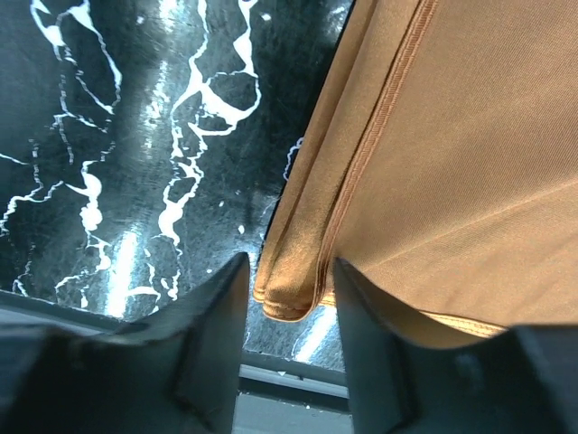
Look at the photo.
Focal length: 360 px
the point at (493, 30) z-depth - 11 cm
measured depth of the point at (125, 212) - 15 cm
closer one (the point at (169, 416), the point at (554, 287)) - the point at (169, 416)
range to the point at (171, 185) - 14 cm
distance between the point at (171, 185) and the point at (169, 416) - 10 cm
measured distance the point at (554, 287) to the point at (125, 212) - 21 cm
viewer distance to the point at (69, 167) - 14 cm
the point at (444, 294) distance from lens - 18 cm
